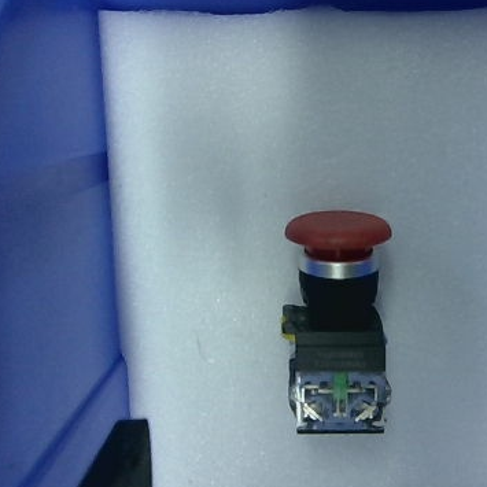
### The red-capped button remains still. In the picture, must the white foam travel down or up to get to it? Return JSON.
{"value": "down"}

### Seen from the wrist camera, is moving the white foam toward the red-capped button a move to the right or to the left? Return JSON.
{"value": "right"}

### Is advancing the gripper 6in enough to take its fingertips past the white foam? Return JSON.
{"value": true}

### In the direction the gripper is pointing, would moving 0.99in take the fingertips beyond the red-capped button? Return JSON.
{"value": false}

